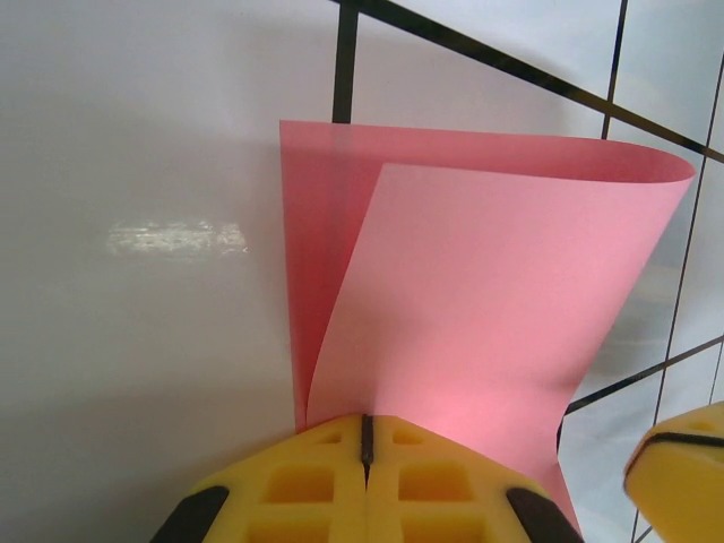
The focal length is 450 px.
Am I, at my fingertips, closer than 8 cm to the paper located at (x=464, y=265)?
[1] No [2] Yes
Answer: 2
